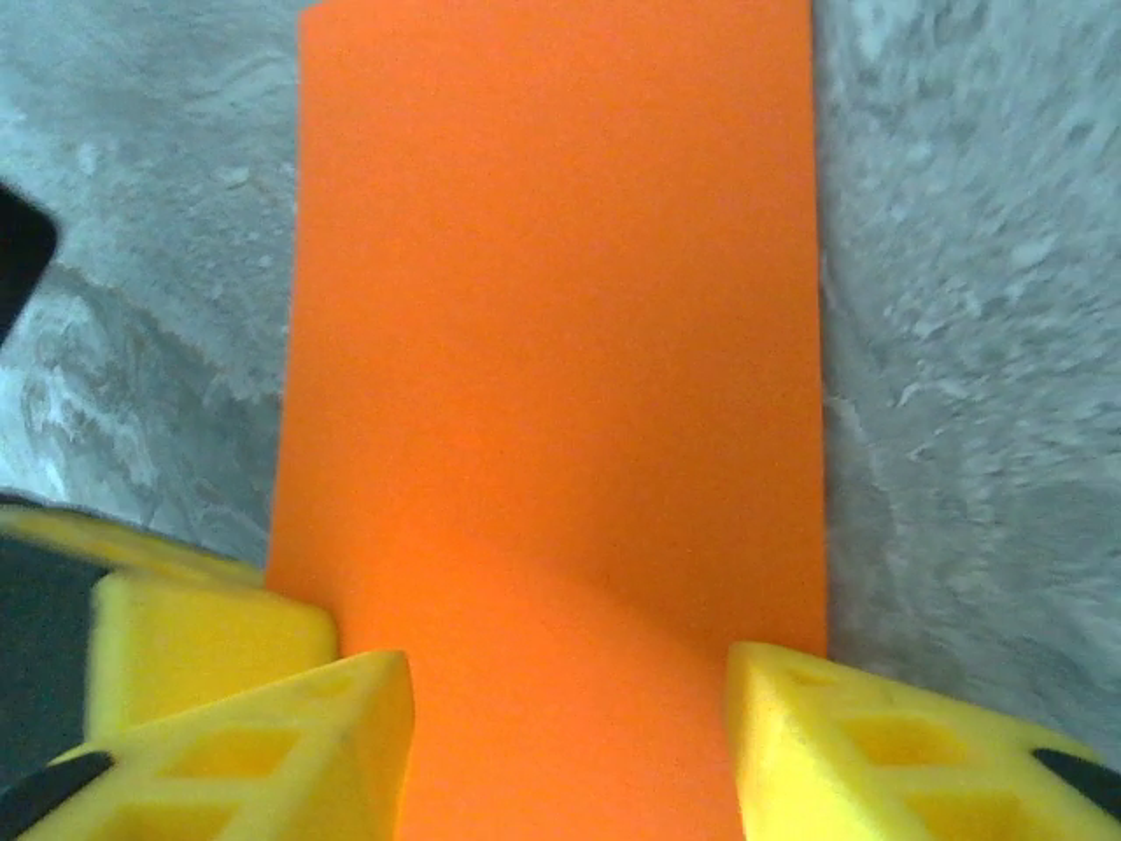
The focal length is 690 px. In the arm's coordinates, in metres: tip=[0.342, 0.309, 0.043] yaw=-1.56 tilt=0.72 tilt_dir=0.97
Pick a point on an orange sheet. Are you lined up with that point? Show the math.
Orange sheet: at (550, 480)
Where the gripper would land if lowered vertically: (633, 641)
Gap right in the image ≈ -0.016 m
Gap up in the image ≈ 0.024 m
Image right, in the arm's axes = (cos(yaw), sin(yaw)) = (cos(-1.56), sin(-1.56)) = (0.011, -1.000)
Image up, in the arm's axes = (-sin(yaw), cos(yaw)) = (1.000, 0.011)
Move = gap right * image right + gap up * image up = -0.016 * (0.011, -1.000) + 0.024 * (1.000, 0.011) = (0.024, 0.016) m
Target = tip + move = (0.342, 0.309) + (0.024, 0.016) = (0.366, 0.325) m
Distance to move = sqrt(0.024^2 + 0.016^2) = 0.029 m
Lined up (within 0.02 m)? 0.029 >= 0.02, so no
